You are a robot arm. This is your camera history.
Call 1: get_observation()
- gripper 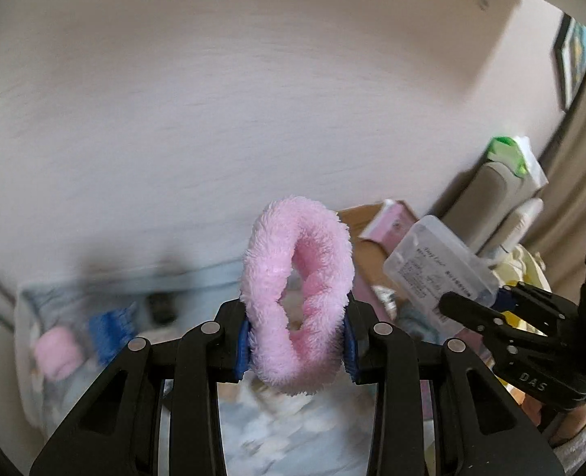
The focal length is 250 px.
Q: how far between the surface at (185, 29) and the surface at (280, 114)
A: 116mm
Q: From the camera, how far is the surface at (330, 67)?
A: 187mm
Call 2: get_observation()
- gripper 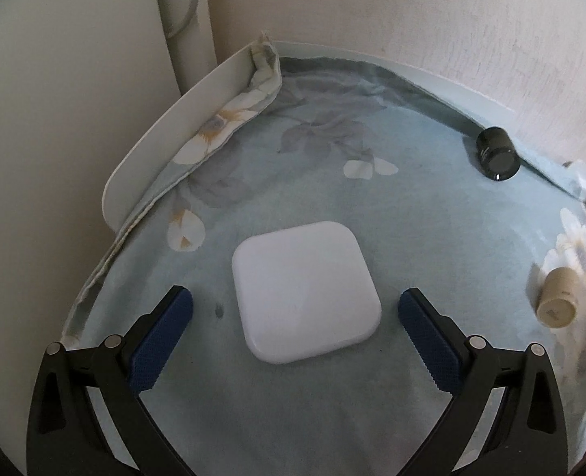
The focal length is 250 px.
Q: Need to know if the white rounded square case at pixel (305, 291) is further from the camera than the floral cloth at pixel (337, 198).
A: No
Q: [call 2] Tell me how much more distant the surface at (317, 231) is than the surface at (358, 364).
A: 22mm
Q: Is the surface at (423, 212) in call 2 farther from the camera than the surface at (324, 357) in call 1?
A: Yes
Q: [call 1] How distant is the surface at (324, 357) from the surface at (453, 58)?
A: 368mm
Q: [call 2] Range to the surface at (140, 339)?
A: 70mm
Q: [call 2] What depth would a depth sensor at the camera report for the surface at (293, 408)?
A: 93mm
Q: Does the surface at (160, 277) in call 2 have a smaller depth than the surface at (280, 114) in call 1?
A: Yes
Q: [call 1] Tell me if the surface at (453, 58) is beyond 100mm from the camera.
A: Yes
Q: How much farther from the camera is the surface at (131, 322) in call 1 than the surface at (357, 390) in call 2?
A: 165mm
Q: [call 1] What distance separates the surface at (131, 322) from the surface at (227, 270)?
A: 162mm
